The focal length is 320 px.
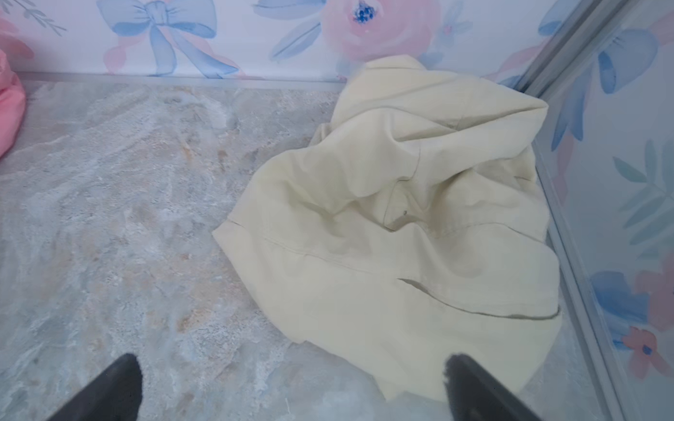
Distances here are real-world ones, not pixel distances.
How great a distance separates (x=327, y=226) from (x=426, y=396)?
0.167 meters

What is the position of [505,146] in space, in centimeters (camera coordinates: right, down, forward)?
(14.0, -5.2, 29.3)

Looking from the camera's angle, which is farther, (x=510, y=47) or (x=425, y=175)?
(x=510, y=47)

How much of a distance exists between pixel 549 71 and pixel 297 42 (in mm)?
328

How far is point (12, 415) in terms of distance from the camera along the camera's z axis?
257 millimetres

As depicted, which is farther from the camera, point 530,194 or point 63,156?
point 63,156

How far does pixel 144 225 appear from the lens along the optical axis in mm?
334

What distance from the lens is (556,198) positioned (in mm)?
473

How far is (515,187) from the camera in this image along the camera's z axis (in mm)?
305

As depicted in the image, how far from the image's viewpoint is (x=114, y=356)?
0.937ft

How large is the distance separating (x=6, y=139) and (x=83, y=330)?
0.798ft

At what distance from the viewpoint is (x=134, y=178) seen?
351mm

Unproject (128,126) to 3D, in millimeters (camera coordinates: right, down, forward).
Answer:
(-266, -100, 376)

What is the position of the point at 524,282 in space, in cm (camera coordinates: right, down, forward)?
(14.1, 5.0, 27.2)

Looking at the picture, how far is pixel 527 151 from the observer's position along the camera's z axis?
0.318 meters

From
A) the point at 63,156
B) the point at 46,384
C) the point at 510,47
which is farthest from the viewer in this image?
the point at 510,47

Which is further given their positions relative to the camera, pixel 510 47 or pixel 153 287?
pixel 510 47

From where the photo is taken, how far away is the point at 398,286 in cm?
28.8

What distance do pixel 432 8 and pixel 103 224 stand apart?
0.440 meters

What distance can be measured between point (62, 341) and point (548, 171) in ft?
1.985

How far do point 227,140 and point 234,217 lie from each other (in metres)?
0.109

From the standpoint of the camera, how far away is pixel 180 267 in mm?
324

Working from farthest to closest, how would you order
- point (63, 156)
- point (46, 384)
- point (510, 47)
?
point (510, 47)
point (63, 156)
point (46, 384)
